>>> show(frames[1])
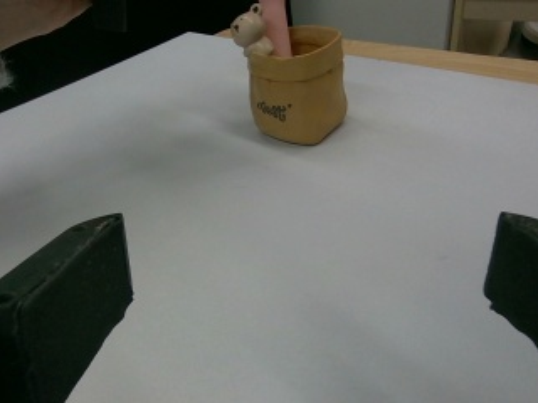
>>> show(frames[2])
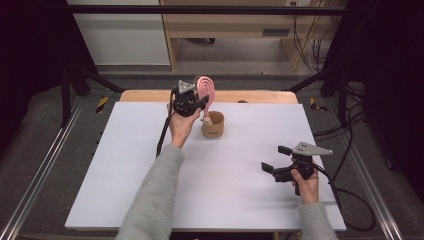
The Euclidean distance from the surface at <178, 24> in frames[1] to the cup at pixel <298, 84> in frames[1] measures 988 millimeters.
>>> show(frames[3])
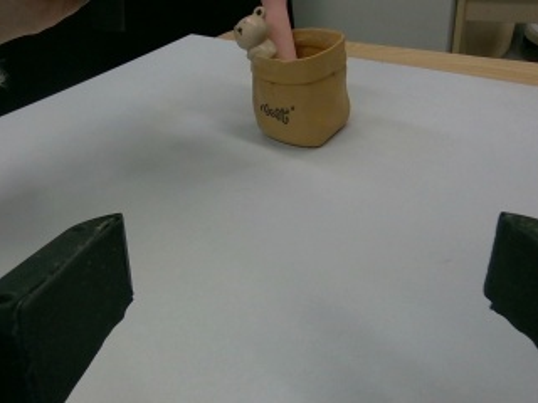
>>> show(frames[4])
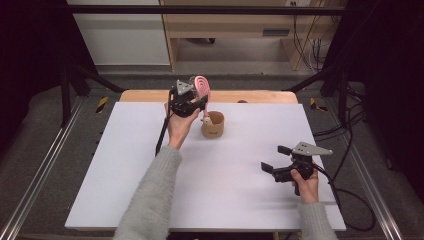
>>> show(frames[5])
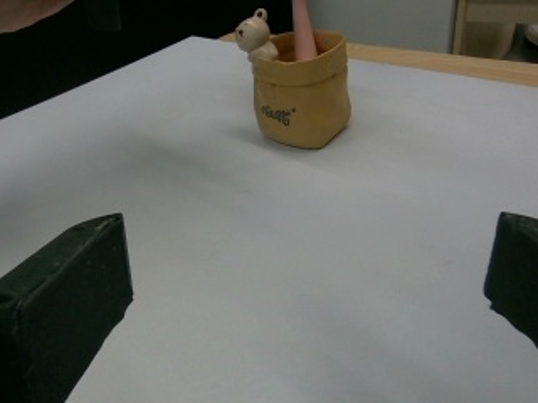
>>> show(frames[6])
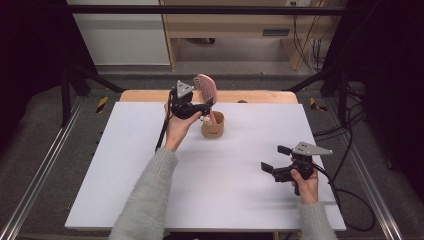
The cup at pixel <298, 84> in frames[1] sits 275 millimeters from the camera.
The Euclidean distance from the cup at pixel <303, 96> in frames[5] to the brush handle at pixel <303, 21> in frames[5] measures 73 millimeters.
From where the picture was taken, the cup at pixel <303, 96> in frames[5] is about 279 millimeters away.
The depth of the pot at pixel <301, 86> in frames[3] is 275 millimeters.
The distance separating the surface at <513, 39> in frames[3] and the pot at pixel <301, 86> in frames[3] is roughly 1939 millimeters.
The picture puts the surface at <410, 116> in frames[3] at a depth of 319 millimeters.
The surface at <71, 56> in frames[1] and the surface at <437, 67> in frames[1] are 881 millimeters apart.
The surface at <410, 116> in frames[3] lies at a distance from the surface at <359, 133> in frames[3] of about 51 millimeters.
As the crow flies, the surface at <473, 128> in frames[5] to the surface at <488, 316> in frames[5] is 175 millimeters.
